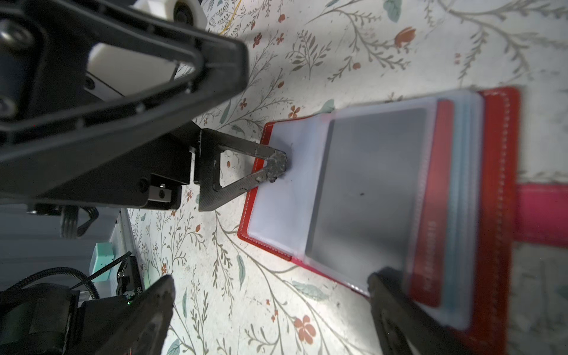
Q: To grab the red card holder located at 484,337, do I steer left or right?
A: right
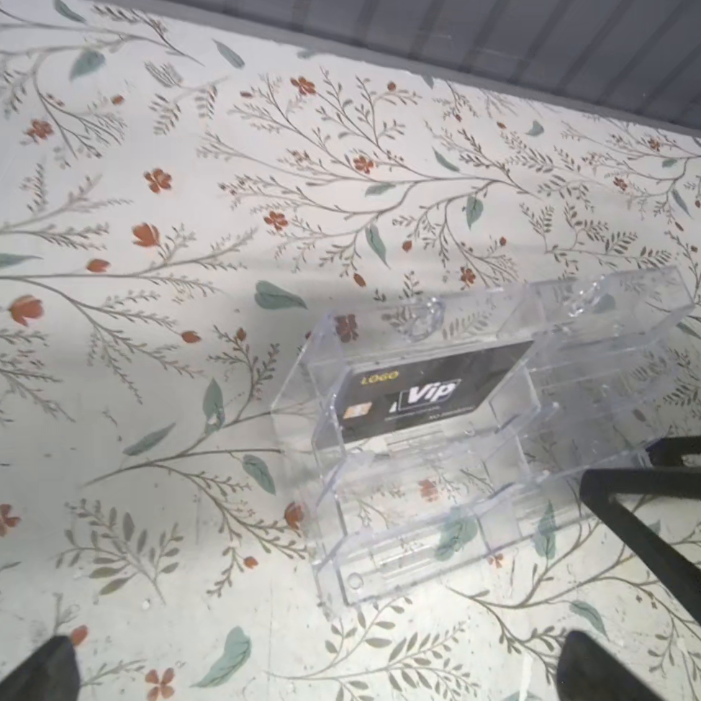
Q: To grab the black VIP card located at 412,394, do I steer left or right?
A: right
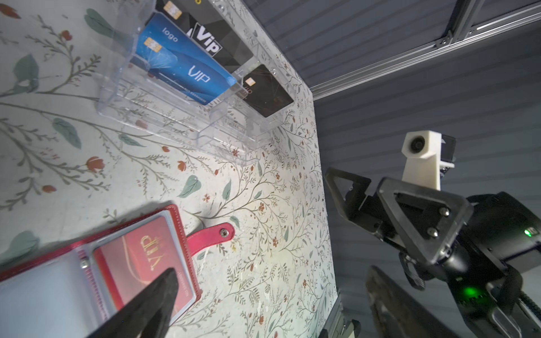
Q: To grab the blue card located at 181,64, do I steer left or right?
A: left
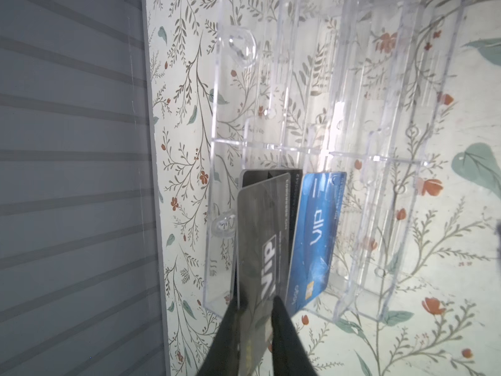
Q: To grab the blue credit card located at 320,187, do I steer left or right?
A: right
